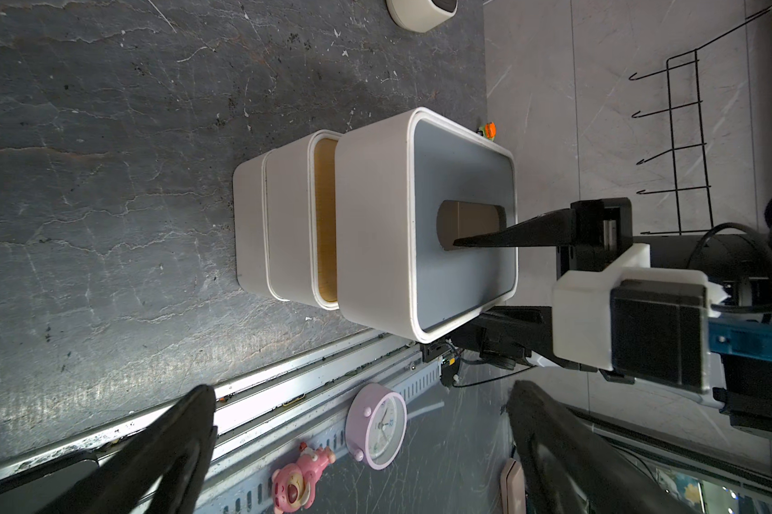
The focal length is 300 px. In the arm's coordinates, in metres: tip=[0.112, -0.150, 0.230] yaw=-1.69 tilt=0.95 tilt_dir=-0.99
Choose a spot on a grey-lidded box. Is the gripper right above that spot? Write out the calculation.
Grey-lidded box: pixel (377, 225)
Where the gripper would land: (164, 313)
Offset right in the image ~ 0.053 m
Offset up in the image ~ 0.059 m
Image right, in the arm's axes = (cos(yaw), sin(yaw)) = (cos(-1.69), sin(-1.69)) = (-0.119, -0.993)
Image up, in the arm's axes = (-sin(yaw), cos(yaw)) = (0.993, -0.119)
Move = offset right * image right + offset up * image up = 0.053 * (-0.119, -0.993) + 0.059 * (0.993, -0.119) = (0.052, -0.060) m
New position = tip + move = (0.112, -0.150) + (0.052, -0.060) = (0.164, -0.210) m
Distance to move = sqrt(0.052**2 + (-0.060)**2) = 0.079 m
Lined up (within 0.02 m)? 0.079 >= 0.02, so no
